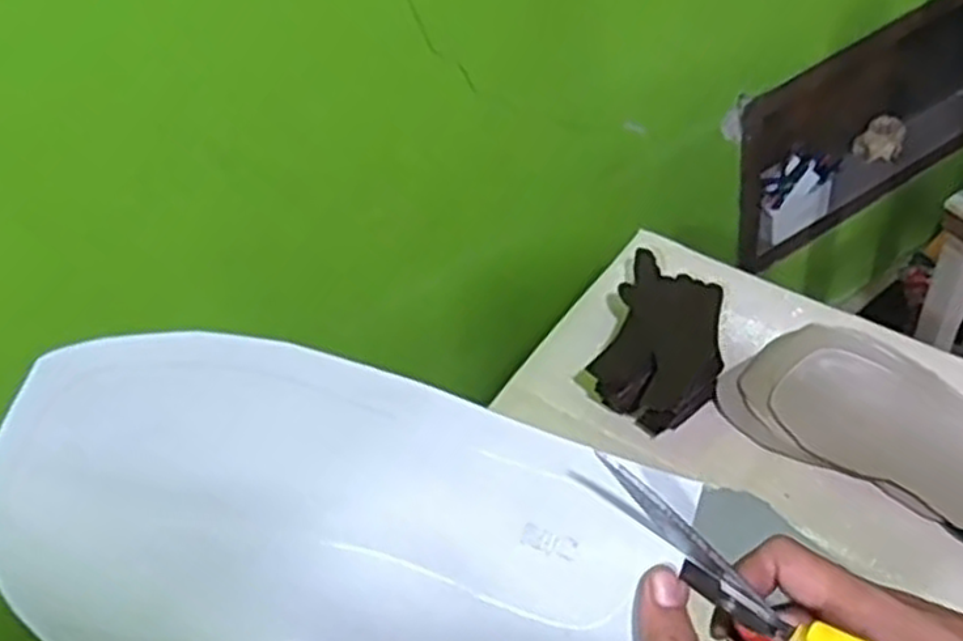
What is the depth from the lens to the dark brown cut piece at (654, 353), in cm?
93.6
